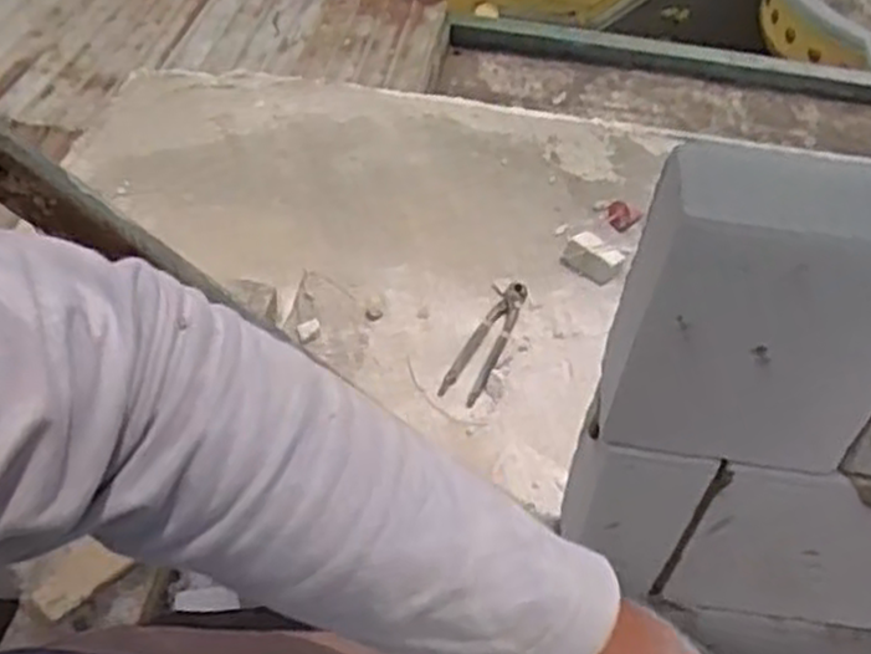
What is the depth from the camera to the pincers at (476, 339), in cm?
124.3
